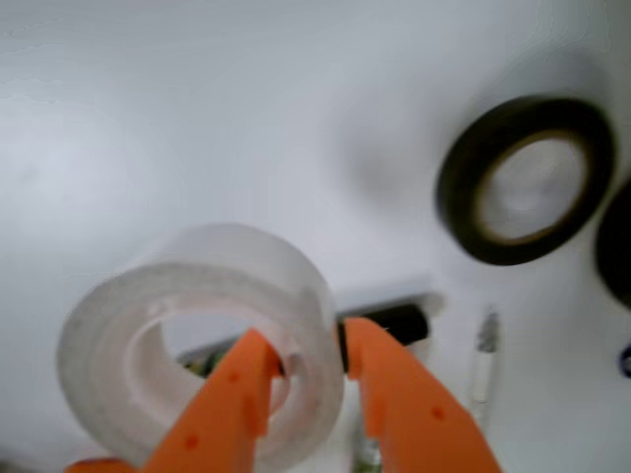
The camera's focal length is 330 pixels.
Pick the farther one: the point at (87, 197) or the point at (440, 365).
The point at (440, 365).
Which is closer: the point at (157, 236), the point at (530, 368)?
The point at (157, 236).
the depth at the point at (169, 201) in mm?
129 mm.
Estimate the distance from the camera to the point at (111, 102). (Unit: mm)
111 mm.
I'd like the distance from the camera to the point at (358, 204). (Unit: mm)
138 mm.
